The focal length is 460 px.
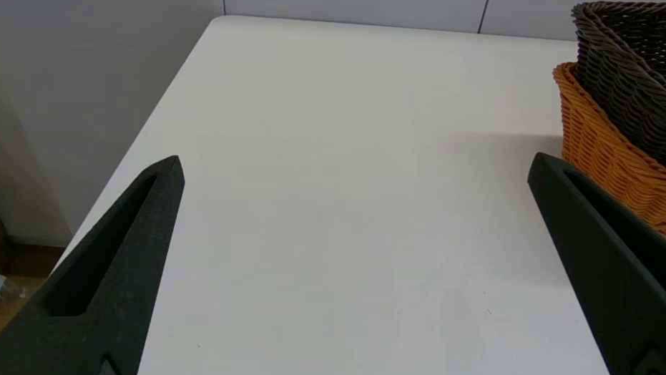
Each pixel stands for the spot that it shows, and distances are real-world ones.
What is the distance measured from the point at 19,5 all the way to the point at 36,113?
0.701 feet

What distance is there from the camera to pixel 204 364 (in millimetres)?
294

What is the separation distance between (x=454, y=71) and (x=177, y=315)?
0.478 meters

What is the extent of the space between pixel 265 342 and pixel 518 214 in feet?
0.835

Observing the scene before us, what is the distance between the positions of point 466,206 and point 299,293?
0.180m

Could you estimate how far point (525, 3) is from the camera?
68.8 centimetres

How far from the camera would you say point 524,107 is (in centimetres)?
56.4

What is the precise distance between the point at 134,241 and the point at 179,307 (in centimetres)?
25.6

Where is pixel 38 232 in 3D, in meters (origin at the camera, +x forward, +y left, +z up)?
(1.117, 0.721, -0.111)

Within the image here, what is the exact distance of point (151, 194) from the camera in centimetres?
10.1

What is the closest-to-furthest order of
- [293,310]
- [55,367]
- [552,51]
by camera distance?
1. [55,367]
2. [293,310]
3. [552,51]

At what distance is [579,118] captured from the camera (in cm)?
38.1

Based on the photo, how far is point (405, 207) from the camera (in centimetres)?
41.6

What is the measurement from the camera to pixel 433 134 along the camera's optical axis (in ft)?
1.664

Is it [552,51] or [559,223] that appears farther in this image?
[552,51]

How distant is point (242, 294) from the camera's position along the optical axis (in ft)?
1.100

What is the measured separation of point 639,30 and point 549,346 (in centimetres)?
32.1

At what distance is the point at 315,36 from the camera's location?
67.7 cm

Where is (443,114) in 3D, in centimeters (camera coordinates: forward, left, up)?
(54.0, -12.8, 8.5)

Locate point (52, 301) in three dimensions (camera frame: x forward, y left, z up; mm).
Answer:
(76, 47, -19)

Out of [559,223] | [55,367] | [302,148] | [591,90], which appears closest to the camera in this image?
[55,367]

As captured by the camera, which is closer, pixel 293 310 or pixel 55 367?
pixel 55 367

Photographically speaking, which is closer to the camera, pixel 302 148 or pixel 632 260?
pixel 632 260
